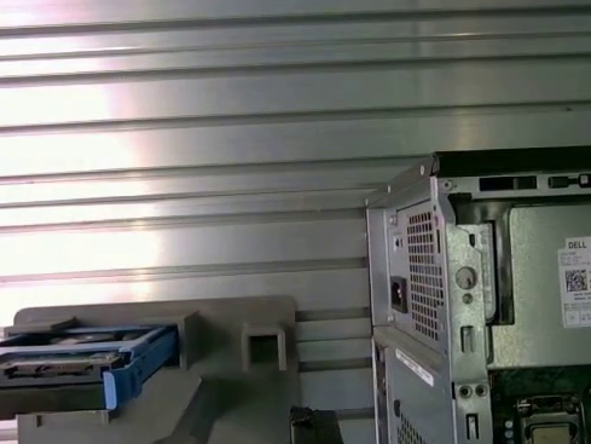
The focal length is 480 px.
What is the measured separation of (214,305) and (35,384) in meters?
0.166

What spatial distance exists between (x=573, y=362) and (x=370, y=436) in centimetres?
19.4

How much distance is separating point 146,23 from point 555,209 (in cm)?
33.0

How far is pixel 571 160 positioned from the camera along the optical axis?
0.220m

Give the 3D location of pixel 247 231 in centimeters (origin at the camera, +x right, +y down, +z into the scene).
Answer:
(-3.9, 0.8, 38.0)

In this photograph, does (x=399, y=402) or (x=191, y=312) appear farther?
(x=191, y=312)

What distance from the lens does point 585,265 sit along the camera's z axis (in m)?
0.227

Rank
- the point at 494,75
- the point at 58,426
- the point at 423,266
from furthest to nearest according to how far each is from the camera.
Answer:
the point at 494,75
the point at 58,426
the point at 423,266

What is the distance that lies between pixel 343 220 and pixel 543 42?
0.223 m

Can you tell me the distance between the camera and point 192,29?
0.389m

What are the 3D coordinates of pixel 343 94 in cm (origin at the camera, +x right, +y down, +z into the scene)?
(3.9, -10.2, 39.2)

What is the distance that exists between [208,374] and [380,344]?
134 mm

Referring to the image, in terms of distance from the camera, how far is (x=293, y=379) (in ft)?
1.209

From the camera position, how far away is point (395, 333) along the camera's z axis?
33.5 cm

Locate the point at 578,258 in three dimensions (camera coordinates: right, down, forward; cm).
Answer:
(13.4, 1.7, 22.7)

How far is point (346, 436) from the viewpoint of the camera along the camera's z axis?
371mm

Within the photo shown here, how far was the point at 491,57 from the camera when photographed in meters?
0.400

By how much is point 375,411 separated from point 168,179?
24.2cm

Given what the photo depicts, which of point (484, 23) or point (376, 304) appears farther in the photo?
point (484, 23)

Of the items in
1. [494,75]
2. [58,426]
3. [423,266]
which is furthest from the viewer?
[494,75]

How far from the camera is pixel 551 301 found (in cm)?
22.5

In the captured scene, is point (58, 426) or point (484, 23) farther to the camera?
point (484, 23)

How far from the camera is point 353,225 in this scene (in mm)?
385
